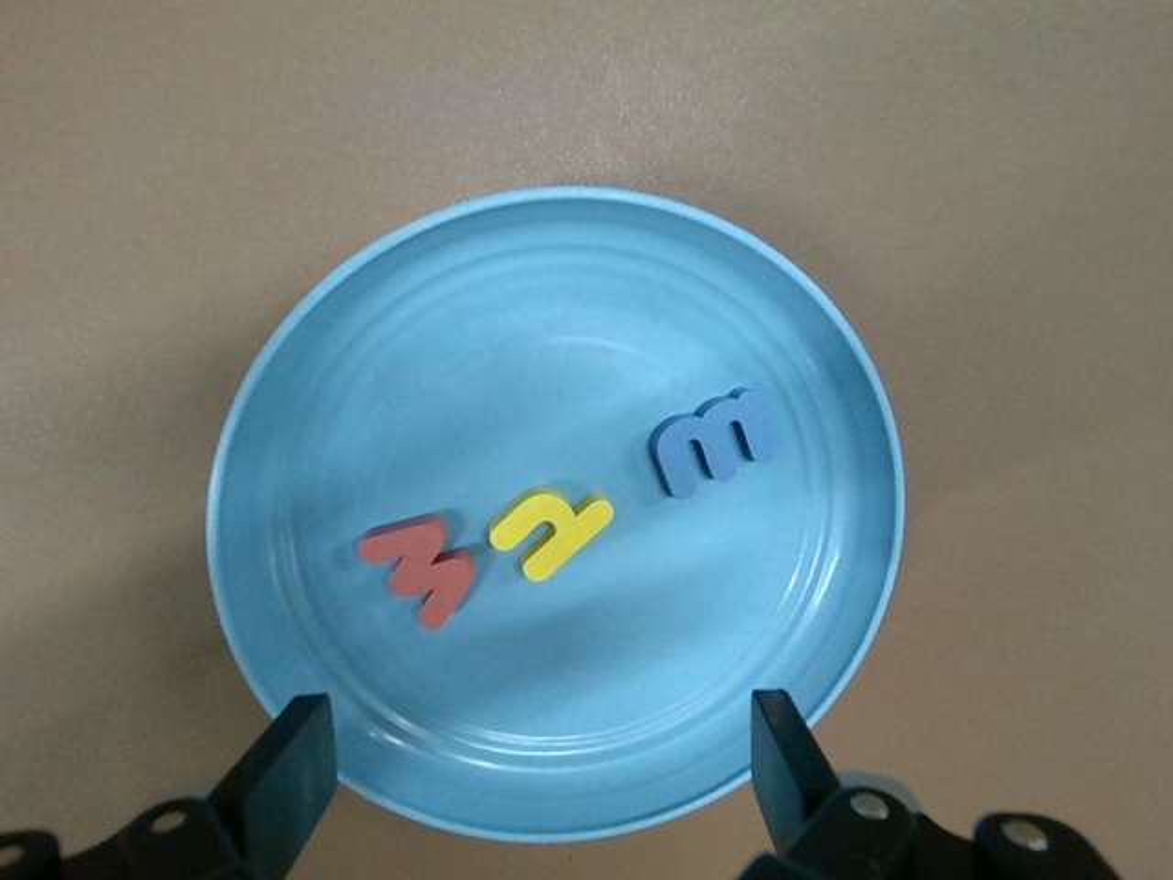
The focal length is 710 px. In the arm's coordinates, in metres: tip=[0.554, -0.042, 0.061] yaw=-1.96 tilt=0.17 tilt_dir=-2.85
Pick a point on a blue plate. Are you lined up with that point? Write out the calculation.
Blue plate: pixel (503, 349)
Spot straight below the gripper: (532, 585)
Gap right in the image ≈ -0.007 m
Gap up in the image ≈ 0.074 m
Image right, in the arm's axes = (cos(yaw), sin(yaw)) = (cos(-1.96), sin(-1.96)) = (-0.379, -0.925)
Image up, in the arm's axes = (-sin(yaw), cos(yaw)) = (0.925, -0.379)
Move = gap right · image right + gap up · image up = -0.007 · (-0.379, -0.925) + 0.074 · (0.925, -0.379) = (0.071, -0.022) m
New position = tip + move = (0.554, -0.042) + (0.071, -0.022) = (0.625, -0.064) m
Distance to move = √(0.071² + (-0.022)²) = 0.074 m
Lined up (within 0.02 m)? 0.074 ≥ 0.02, so no
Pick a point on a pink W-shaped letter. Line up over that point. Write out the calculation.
Pink W-shaped letter: pixel (429, 572)
Spot straight below the gripper: (532, 585)
Gap right in the image ≈ -0.031 m
Gap up in the image ≈ 0.009 m
Image right, in the arm's axes = (cos(yaw), sin(yaw)) = (cos(-1.96), sin(-1.96)) = (-0.379, -0.925)
Image up, in the arm's axes = (-sin(yaw), cos(yaw)) = (0.925, -0.379)
Move = gap right · image right + gap up · image up = -0.031 · (-0.379, -0.925) + 0.009 · (0.925, -0.379) = (0.020, 0.025) m
New position = tip + move = (0.554, -0.042) + (0.020, 0.025) = (0.574, -0.017) m
Distance to move = √(0.020² + 0.025²) = 0.032 m
Lined up already (within 0.02 m)? 0.032 ≥ 0.02, so no
